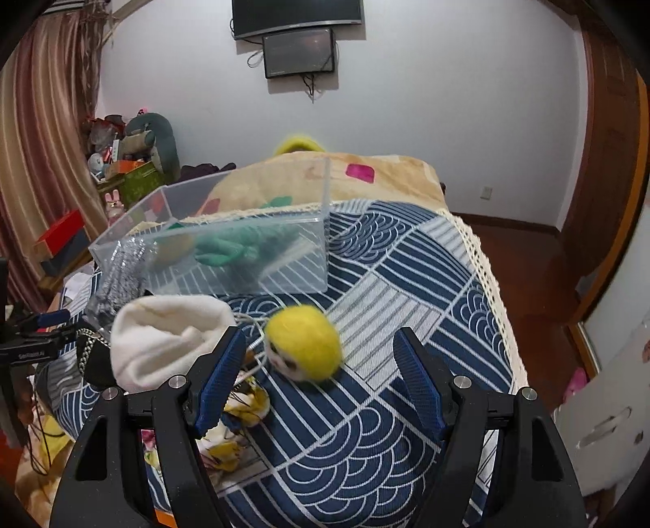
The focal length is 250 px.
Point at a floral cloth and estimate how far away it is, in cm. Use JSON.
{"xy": [227, 438], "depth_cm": 10.4}
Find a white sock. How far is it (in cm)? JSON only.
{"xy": [166, 337], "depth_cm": 11.0}
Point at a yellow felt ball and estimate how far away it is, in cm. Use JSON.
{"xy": [302, 343], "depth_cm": 12.8}
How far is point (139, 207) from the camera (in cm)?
26.3
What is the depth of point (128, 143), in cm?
124.0
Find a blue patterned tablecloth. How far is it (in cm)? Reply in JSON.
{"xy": [406, 292], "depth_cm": 18.6}
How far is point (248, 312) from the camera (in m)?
0.20
